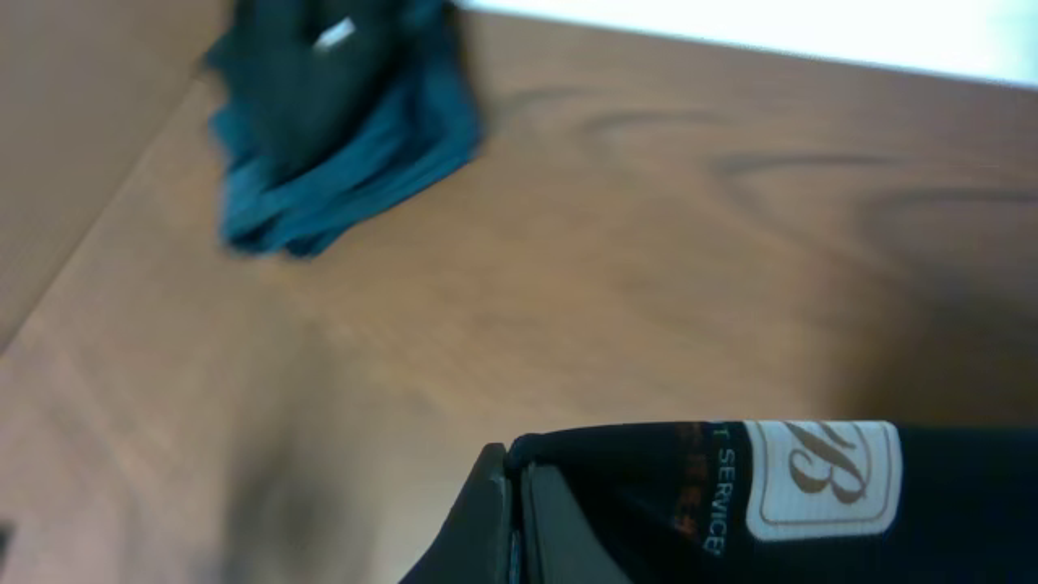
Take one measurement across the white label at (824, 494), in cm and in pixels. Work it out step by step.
Real size: about 2.0 cm
Opposite edges: (824, 422), (824, 536)
Size in pixels = 536 - 422 = 114 px
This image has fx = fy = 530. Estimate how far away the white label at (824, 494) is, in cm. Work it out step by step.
Distance from the camera = focal length * real size / size in pixels = 530 * 2.0 / 114 = 9.3 cm
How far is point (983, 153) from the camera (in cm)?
30.3
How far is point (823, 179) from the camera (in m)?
0.33
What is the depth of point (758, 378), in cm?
31.1
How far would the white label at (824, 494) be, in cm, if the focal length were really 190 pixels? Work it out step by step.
Distance from the camera = focal length * real size / size in pixels = 190 * 2.0 / 114 = 3.3 cm
